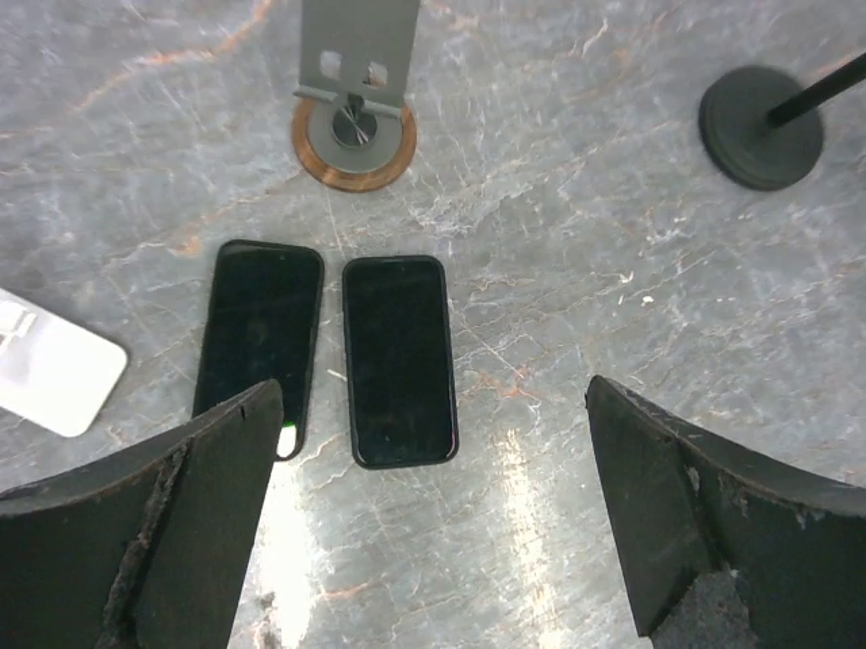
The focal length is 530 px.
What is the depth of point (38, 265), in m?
0.362
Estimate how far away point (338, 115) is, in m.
0.392
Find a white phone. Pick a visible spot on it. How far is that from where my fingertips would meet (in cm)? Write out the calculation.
Where the fingertips would meet: at (434, 392), depth ≈ 14.9 cm
White phone: at (54, 379), depth ≈ 34.6 cm
Ahead = object depth − fingertip depth = 34.6 − 14.9 = 19.7 cm
Right of the fingertips ≈ -25.3 cm
Down from the fingertips ≈ 1.6 cm
Straight-line distance = √(ahead² + right² + down²) = √(19.7² + (-25.3)² + 1.6²) = 32.1 cm
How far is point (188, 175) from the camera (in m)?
0.385
